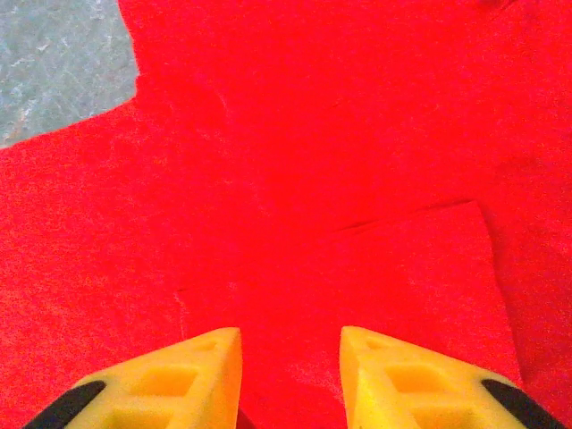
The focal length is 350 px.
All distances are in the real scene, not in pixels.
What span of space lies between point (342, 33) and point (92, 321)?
0.763ft

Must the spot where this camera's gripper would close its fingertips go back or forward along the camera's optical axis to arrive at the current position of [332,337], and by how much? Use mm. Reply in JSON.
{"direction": "forward", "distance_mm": 74}

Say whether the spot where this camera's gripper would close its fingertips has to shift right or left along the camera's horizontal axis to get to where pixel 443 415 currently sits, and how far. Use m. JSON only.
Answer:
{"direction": "right", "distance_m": 0.025}

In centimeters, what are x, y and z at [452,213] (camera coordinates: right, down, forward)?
(6.9, 0.1, 14.7)

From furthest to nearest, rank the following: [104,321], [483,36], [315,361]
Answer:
[104,321] → [315,361] → [483,36]

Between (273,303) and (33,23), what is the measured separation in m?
0.260

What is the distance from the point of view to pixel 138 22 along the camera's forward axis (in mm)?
206

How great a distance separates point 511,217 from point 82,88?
0.259 metres

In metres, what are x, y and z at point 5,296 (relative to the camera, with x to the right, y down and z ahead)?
(-0.219, 0.065, 0.267)

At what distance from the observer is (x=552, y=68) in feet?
0.426

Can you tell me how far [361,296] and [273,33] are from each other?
0.135 m

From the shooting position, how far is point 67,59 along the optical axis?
23.6cm

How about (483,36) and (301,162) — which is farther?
(301,162)

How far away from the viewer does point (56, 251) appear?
0.245 metres

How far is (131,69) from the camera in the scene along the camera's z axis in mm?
213

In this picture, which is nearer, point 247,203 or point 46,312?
point 247,203

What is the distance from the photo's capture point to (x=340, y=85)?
161 mm

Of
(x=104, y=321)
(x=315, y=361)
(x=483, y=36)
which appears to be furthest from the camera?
(x=104, y=321)

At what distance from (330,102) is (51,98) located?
20.6cm

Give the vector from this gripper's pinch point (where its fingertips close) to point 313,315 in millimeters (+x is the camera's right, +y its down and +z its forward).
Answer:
(11, 16, 78)

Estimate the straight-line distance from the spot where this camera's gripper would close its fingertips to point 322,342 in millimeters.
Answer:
83

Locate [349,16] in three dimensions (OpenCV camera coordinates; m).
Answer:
(0.027, -0.089, 0.157)

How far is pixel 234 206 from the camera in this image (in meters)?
0.187

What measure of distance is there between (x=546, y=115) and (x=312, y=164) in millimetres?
96

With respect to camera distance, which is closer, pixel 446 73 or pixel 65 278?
pixel 446 73

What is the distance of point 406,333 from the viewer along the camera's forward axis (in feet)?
0.506

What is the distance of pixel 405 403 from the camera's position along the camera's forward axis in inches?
2.24
